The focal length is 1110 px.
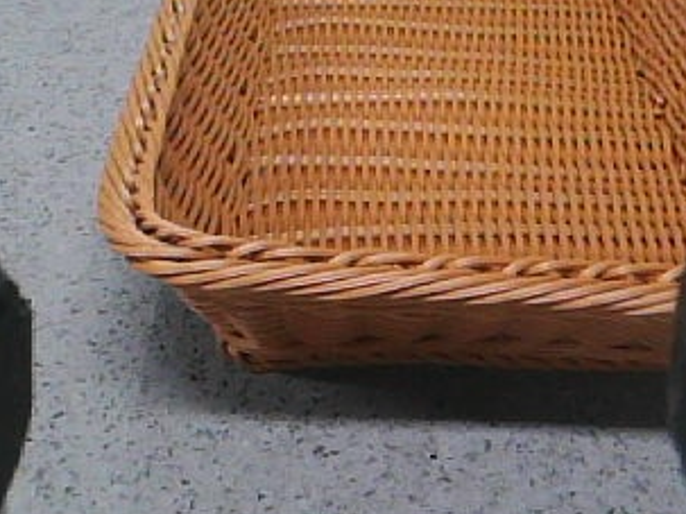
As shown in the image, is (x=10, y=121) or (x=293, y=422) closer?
(x=293, y=422)

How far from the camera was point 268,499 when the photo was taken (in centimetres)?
32.1

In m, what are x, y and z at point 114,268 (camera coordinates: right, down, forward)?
(-0.078, 0.003, 0.389)

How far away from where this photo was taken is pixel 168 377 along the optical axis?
353 mm

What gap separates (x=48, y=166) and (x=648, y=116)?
0.799ft

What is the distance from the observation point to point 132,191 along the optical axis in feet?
1.033

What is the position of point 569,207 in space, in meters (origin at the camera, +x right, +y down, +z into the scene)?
(0.084, -0.018, 0.410)

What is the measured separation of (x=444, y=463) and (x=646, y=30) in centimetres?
25.3

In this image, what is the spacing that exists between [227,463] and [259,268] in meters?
0.068

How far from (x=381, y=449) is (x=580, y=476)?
5.8 cm

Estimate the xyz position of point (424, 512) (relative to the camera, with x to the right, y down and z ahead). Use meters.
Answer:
(0.023, 0.069, 0.320)

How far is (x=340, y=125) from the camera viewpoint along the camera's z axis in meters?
0.443

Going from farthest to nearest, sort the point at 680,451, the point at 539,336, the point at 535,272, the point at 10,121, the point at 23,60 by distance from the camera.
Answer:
1. the point at 23,60
2. the point at 10,121
3. the point at 539,336
4. the point at 535,272
5. the point at 680,451

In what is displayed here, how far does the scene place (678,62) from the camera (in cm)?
46.1

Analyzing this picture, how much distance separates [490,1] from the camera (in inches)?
20.86

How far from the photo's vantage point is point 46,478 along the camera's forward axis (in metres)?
0.323

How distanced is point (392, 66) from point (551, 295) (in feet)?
0.693

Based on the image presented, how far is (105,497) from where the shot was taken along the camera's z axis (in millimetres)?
320

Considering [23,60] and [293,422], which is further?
[23,60]

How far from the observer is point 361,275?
29.2 cm

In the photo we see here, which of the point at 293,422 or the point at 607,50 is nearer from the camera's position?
the point at 293,422

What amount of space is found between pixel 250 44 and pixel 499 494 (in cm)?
22.7

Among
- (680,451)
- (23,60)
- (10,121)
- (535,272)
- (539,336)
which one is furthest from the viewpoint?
(23,60)
